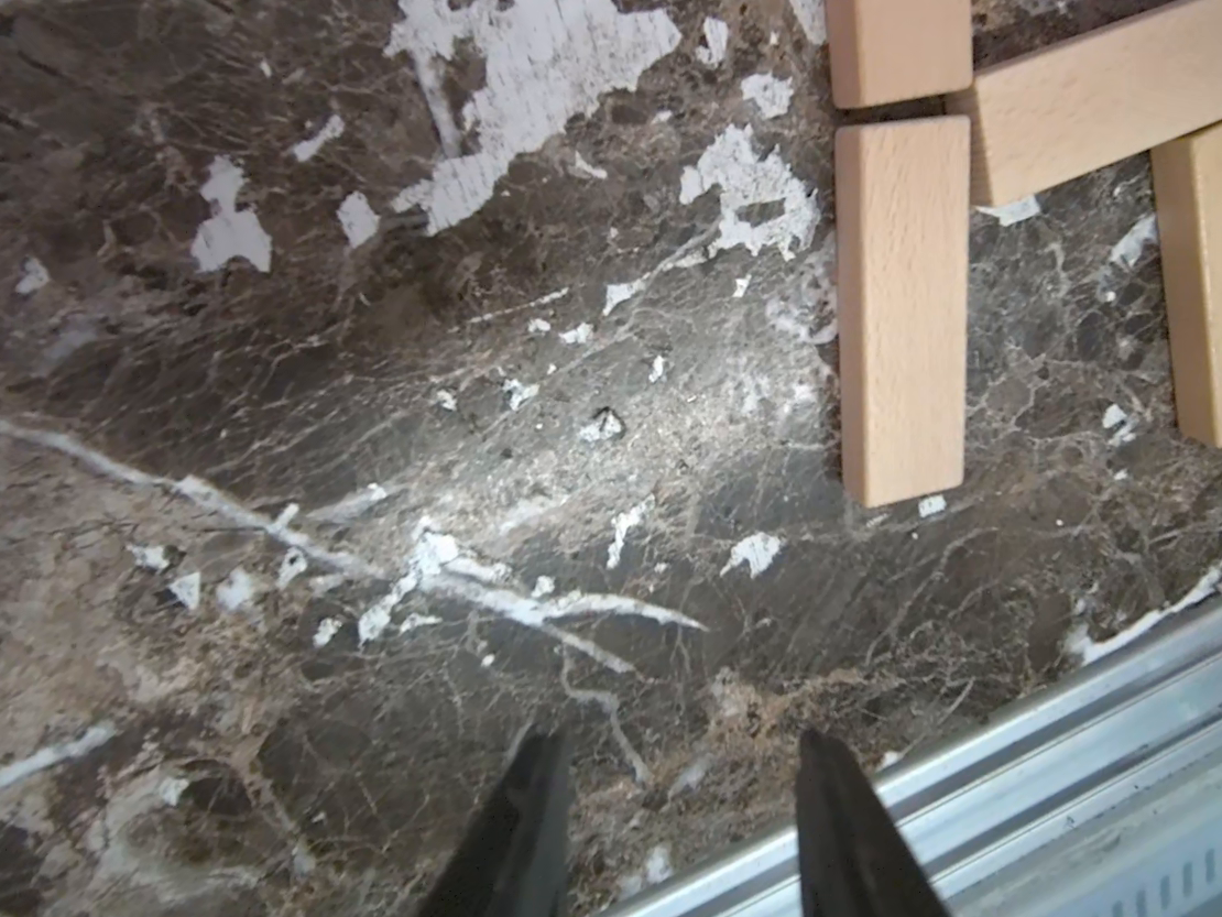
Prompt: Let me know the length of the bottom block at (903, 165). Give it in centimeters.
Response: 8.8 cm, roughly.

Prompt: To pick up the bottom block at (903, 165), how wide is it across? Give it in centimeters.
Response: I'd estimate 3.2 cm.

